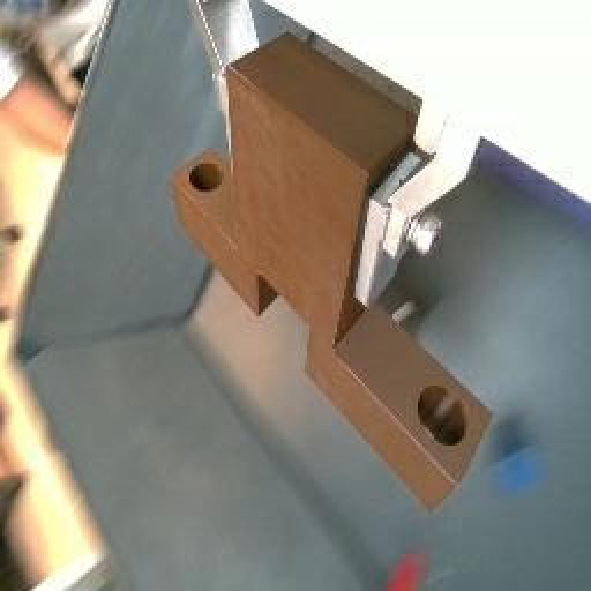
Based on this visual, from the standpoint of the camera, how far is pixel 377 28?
92 millimetres

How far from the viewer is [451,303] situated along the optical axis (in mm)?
379

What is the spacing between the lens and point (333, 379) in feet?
0.637

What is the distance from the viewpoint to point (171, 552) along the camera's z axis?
0.409 meters

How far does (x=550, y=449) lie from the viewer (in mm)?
338

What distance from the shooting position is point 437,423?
7.73 inches

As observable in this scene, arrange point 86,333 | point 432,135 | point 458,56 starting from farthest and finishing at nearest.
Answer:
point 86,333 → point 432,135 → point 458,56

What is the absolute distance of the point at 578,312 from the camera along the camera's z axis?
12.96 inches

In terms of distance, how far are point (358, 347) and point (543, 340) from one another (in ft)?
0.846

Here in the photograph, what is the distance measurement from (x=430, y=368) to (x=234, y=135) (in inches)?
5.14

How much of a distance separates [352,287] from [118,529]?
39.9 centimetres

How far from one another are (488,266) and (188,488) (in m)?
0.391

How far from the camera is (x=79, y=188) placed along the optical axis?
46.0cm

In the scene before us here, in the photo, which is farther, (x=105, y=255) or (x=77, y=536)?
(x=77, y=536)

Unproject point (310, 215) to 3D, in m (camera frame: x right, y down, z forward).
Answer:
(0.009, -0.025, 0.150)

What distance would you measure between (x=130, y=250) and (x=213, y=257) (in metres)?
0.305

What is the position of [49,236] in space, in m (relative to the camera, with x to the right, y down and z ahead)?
(-0.316, -0.058, 0.471)

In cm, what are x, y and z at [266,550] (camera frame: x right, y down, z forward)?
(-2.6, 22.3, 41.6)

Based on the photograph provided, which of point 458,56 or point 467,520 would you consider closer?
point 458,56

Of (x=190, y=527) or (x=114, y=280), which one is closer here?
(x=190, y=527)

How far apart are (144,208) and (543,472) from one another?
0.507m

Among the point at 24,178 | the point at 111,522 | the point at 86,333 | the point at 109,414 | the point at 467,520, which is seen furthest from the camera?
the point at 24,178

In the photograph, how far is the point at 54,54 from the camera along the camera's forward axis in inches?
34.53
